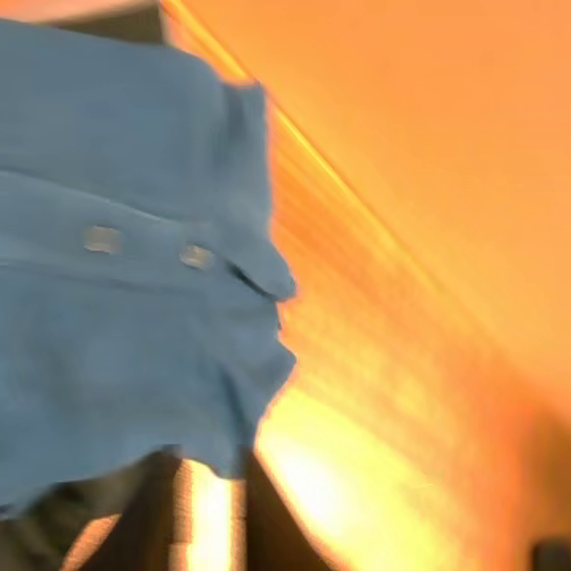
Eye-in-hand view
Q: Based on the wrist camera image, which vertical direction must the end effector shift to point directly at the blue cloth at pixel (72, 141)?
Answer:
Up.
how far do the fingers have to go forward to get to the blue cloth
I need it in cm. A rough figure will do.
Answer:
Approx. 18 centimetres.
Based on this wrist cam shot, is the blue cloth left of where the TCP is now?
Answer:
Yes.
